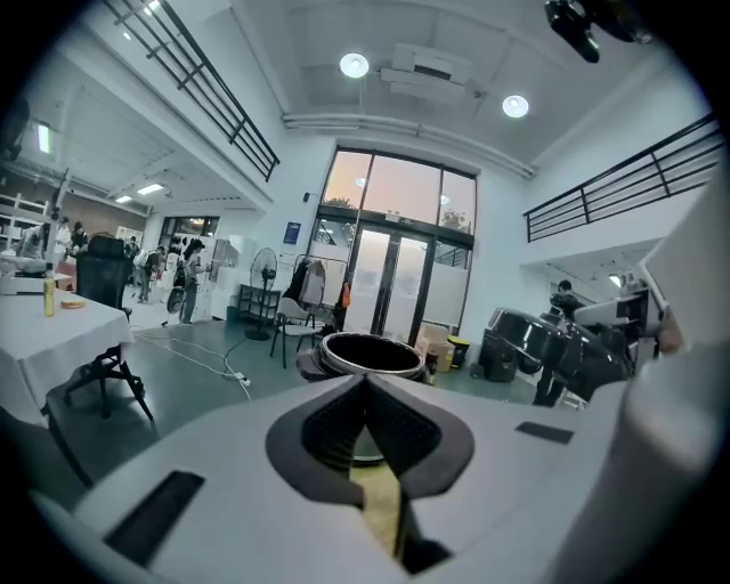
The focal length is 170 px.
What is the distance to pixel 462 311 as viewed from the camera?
3506 millimetres

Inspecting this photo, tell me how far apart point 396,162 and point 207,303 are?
5272mm

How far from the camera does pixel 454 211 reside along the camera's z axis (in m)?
3.501

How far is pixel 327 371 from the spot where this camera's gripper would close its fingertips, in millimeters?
190

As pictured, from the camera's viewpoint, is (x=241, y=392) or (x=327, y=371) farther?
(x=241, y=392)

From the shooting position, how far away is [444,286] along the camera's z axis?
3.522m

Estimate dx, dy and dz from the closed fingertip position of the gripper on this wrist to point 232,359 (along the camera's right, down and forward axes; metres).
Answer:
(-1.520, 0.727, 1.519)

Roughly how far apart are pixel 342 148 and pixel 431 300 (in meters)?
4.238

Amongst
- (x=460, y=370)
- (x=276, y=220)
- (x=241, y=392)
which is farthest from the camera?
(x=276, y=220)

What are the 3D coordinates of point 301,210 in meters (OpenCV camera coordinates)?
(-1.271, -1.686, 3.243)

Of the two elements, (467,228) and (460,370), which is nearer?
(460,370)

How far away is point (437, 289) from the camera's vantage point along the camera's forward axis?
3.524m

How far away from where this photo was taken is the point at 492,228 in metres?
3.150

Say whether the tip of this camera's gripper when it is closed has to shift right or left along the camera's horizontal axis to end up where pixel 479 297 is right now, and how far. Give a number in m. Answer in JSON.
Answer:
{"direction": "right", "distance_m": 2.387}

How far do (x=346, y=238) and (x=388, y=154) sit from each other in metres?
2.439

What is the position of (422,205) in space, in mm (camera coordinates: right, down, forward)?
(1318, -1934, 3508)

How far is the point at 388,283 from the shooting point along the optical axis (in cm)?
353.9

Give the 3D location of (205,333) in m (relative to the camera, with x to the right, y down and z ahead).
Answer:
(-2.358, 0.621, 2.012)

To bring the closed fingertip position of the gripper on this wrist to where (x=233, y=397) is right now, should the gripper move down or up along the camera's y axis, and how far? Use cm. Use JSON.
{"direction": "down", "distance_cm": 81.8}

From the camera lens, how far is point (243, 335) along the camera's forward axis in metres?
2.394

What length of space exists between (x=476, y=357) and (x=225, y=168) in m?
5.573

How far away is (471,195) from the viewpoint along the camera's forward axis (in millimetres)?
3491

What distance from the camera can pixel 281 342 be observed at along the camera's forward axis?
2.549 m

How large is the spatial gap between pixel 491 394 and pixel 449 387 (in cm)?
69.8

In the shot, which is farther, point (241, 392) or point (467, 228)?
point (467, 228)

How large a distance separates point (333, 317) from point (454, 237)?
3.111m

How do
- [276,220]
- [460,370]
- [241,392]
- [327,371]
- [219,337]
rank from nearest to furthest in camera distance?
[327,371] → [241,392] → [219,337] → [460,370] → [276,220]
